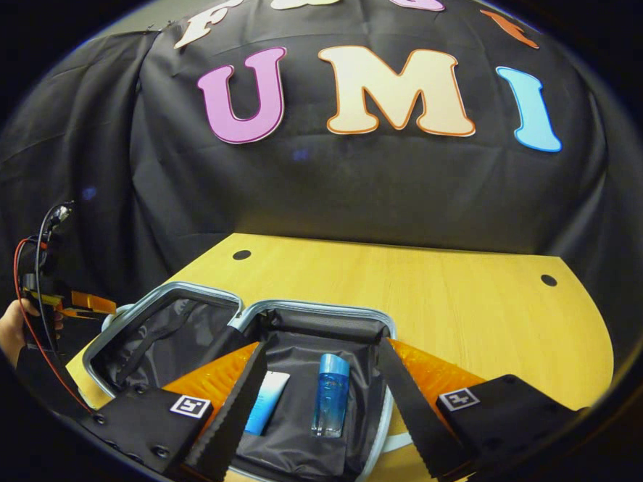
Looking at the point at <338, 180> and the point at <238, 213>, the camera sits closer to the point at <338, 180>.
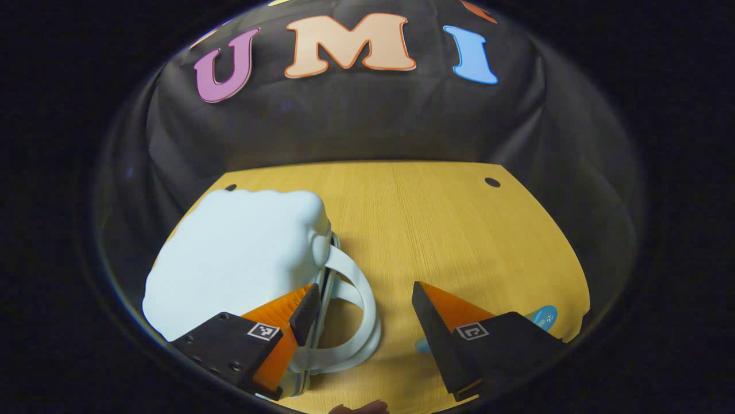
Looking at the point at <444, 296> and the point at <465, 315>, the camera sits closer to the point at <465, 315>.
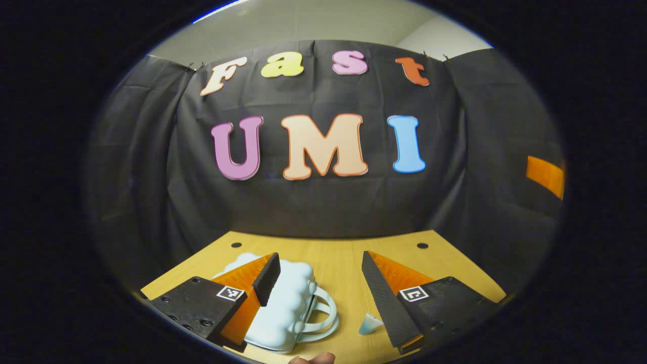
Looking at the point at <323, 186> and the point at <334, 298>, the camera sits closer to the point at <334, 298>.
